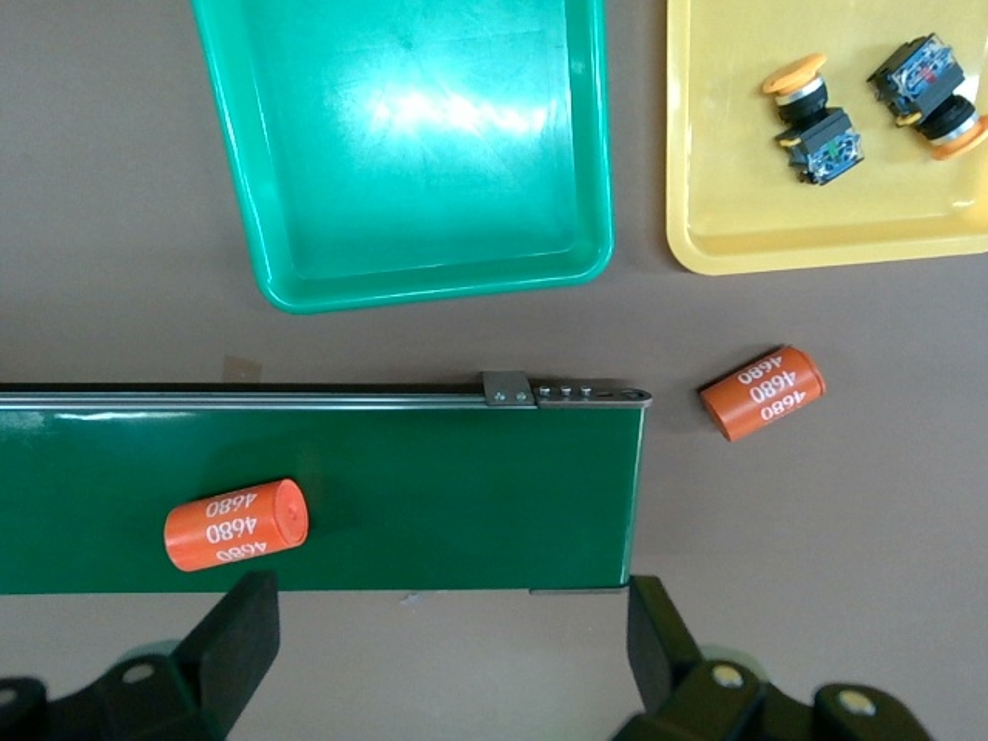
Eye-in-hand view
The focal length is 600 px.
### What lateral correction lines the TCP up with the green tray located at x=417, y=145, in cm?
4.2 centimetres to the left.

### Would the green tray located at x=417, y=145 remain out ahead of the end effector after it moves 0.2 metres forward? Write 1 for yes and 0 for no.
1

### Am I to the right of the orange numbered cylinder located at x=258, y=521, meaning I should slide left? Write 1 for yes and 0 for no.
1

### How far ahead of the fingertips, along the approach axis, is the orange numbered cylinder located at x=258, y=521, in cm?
22.6 centimetres forward.

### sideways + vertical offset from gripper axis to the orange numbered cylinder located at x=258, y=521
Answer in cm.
14.6 centimetres to the left; 6.5 centimetres down.

